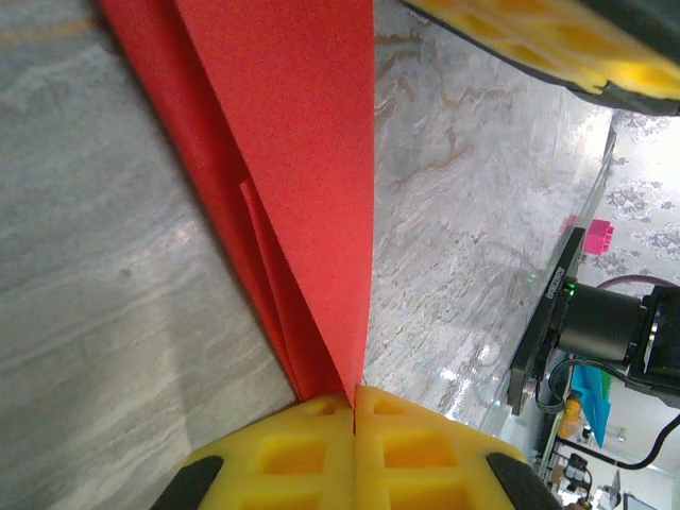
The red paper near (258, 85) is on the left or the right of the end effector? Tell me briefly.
Hmm, left.
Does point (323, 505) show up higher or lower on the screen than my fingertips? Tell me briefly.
Point (323, 505) is lower in the picture.
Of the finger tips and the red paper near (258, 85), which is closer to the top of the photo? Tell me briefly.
The red paper near (258, 85) is closer to the top edge than the finger tips.
